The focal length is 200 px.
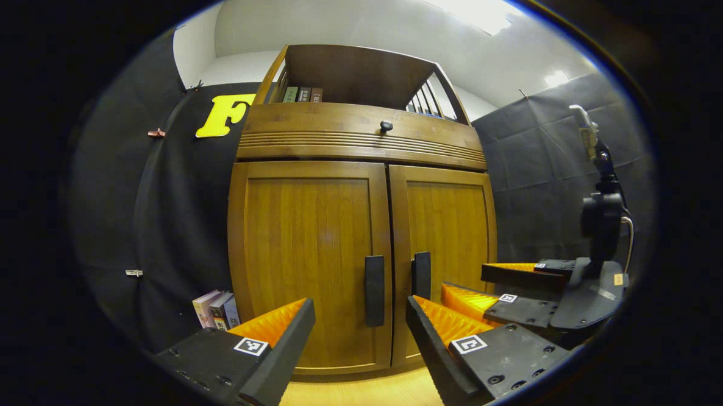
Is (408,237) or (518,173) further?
(518,173)

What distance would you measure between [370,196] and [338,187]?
6.1 centimetres

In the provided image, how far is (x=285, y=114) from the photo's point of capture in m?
0.342

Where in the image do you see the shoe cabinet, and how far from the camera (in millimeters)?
[310, 260], 303 millimeters

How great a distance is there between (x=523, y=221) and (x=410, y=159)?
0.969m

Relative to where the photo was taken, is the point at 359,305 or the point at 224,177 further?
the point at 224,177

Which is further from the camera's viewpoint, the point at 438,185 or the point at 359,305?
the point at 438,185

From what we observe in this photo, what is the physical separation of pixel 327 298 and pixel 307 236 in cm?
12.9

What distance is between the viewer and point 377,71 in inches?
24.51

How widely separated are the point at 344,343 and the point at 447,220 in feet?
1.144

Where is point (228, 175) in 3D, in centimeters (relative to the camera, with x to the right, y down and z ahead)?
(-54.7, -13.6, 66.6)

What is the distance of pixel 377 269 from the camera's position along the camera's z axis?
0.934 ft

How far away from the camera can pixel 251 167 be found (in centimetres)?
30.3

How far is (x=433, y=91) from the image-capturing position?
2.069ft

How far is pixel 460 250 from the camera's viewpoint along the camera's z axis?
14.31 inches

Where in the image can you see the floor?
(359, 399)

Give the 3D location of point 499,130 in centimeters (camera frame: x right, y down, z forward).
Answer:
(99.3, -59.6, 105.2)

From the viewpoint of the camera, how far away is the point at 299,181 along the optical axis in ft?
1.056

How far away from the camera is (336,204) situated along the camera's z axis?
0.329 meters
